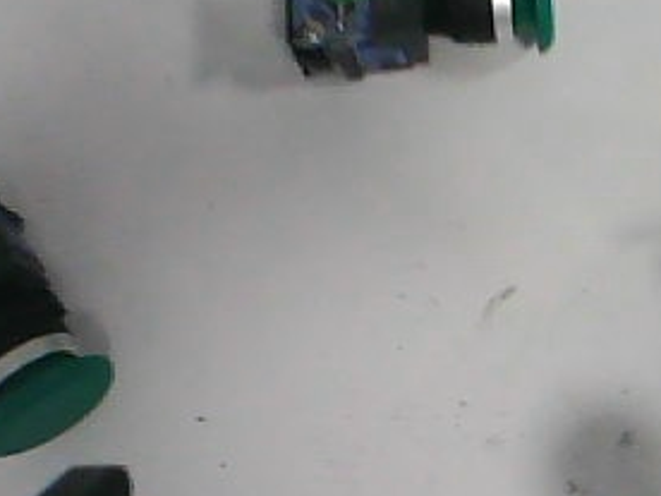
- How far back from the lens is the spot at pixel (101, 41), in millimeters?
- 370 mm
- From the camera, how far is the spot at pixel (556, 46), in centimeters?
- 35 cm
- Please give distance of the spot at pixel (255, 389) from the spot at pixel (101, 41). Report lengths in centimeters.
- 12 cm
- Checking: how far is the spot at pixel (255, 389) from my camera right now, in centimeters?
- 34 cm
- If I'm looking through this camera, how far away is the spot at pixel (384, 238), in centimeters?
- 35 cm
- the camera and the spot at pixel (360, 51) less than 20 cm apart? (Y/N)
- N
